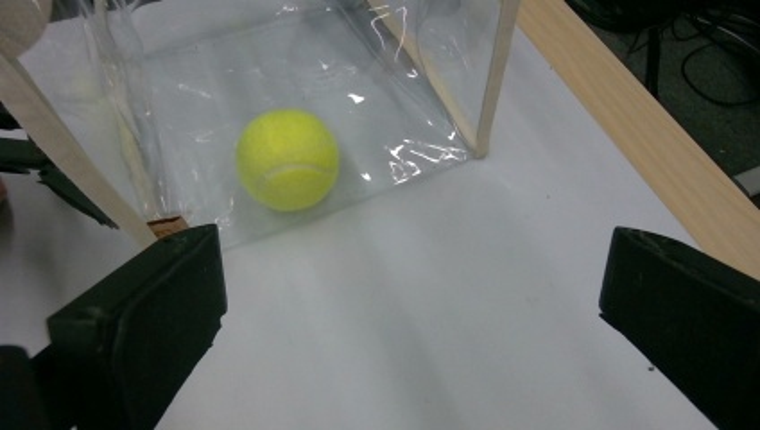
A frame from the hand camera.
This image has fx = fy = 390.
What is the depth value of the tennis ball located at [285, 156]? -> approx. 9.0 in
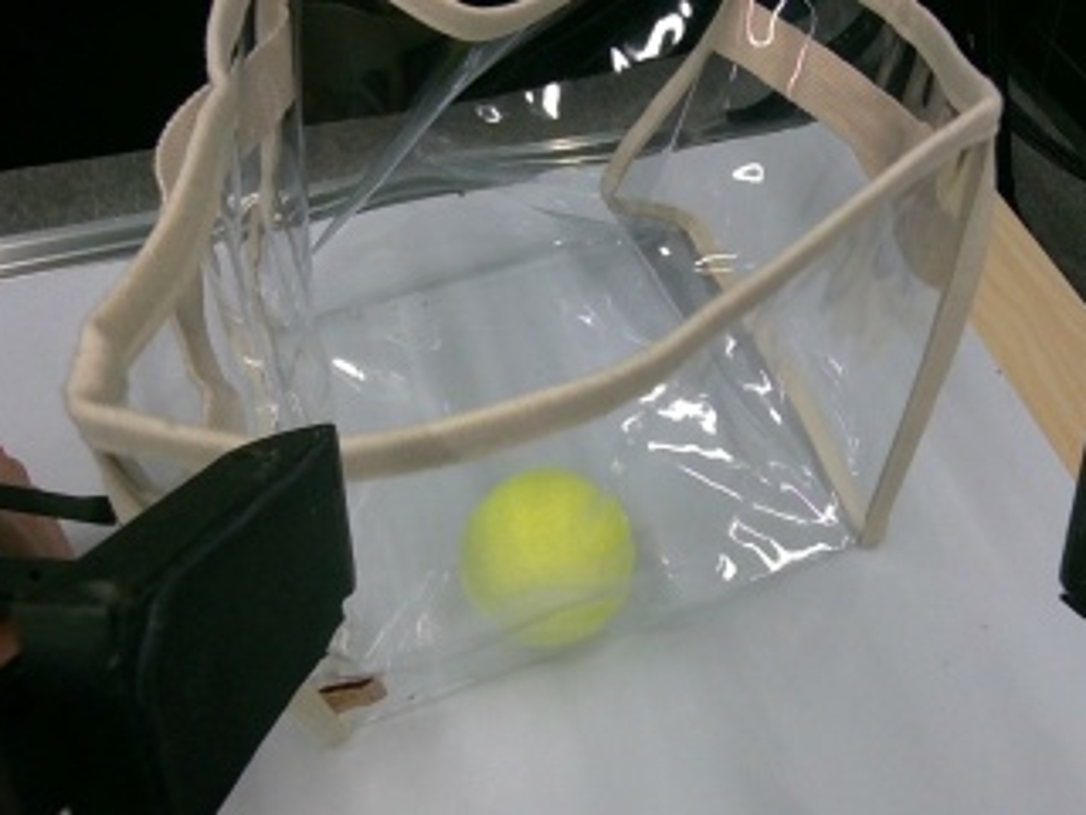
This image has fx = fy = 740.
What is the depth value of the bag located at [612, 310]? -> approx. 15.6 in
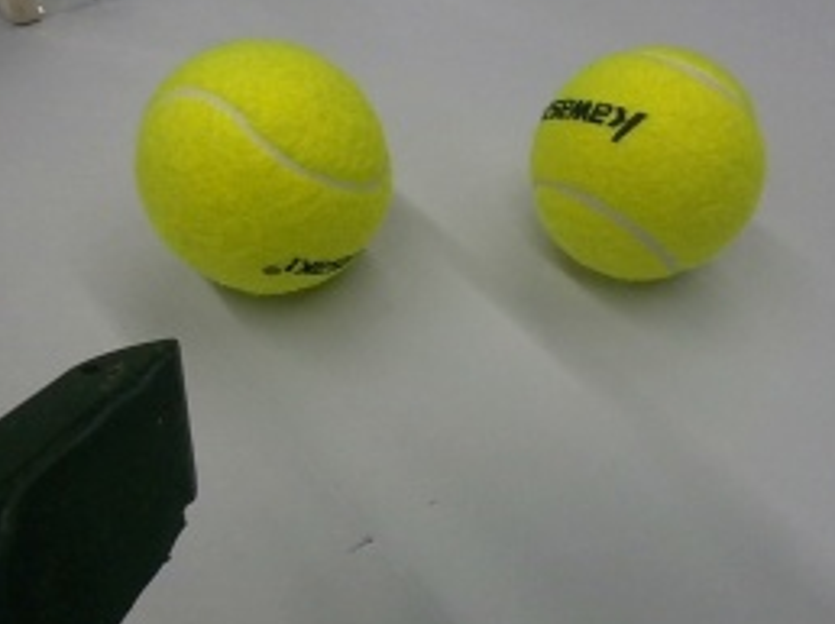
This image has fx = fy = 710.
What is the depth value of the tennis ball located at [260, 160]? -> approx. 6.3 in
